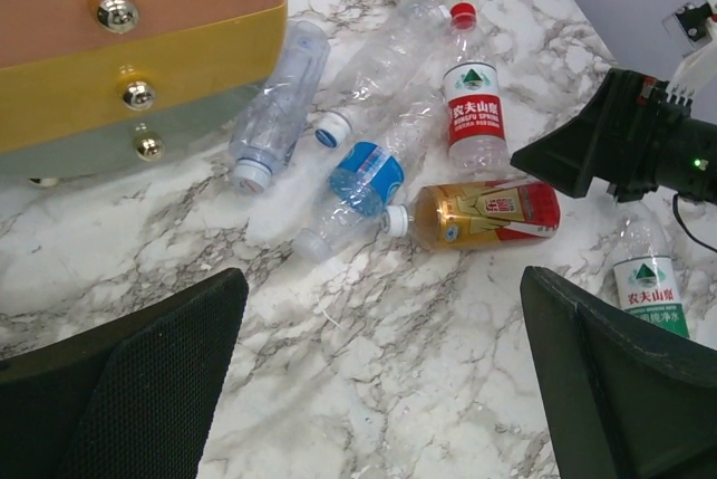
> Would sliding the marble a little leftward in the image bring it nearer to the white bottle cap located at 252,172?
yes
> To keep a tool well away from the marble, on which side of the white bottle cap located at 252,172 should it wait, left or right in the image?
left
